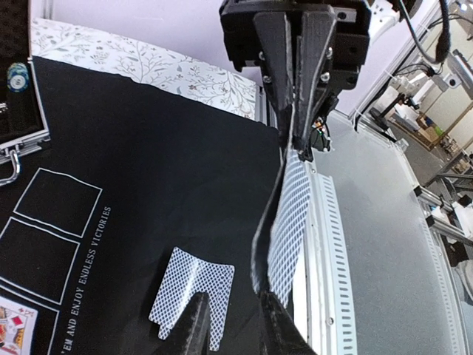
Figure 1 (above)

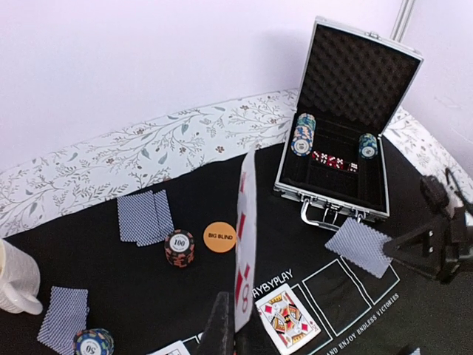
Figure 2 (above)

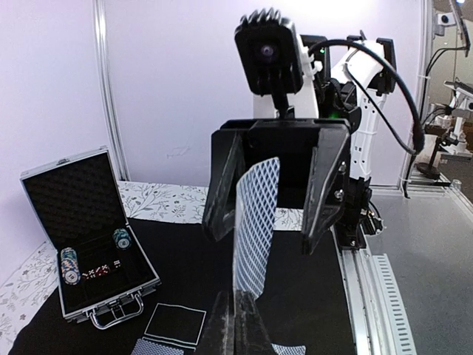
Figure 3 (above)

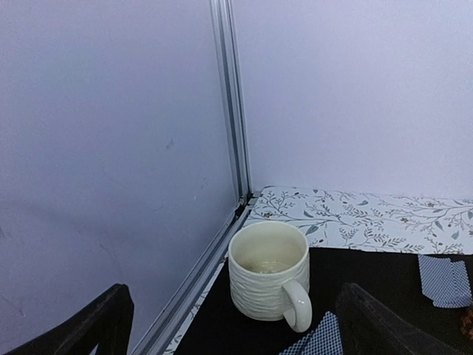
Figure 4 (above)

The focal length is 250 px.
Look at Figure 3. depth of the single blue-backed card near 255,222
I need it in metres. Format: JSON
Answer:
{"value_m": 0.105}
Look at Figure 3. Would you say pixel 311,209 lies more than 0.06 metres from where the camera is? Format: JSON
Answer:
{"value": true}
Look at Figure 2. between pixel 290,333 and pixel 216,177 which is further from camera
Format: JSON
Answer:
{"value": "pixel 216,177"}
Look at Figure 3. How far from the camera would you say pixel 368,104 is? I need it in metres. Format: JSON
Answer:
{"value_m": 0.445}
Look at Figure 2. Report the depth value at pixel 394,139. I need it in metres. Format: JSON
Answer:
{"value_m": 0.538}
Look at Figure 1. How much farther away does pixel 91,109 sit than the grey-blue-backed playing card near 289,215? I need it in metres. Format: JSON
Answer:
{"value_m": 0.237}
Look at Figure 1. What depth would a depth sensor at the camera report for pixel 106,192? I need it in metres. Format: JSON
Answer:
{"value_m": 0.279}
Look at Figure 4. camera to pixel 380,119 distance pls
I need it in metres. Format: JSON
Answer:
{"value_m": 0.406}
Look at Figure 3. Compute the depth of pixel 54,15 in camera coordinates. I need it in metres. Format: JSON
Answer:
{"value_m": 0.496}
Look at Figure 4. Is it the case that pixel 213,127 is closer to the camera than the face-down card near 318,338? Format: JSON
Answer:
{"value": false}
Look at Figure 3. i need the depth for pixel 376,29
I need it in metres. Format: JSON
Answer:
{"value_m": 0.551}
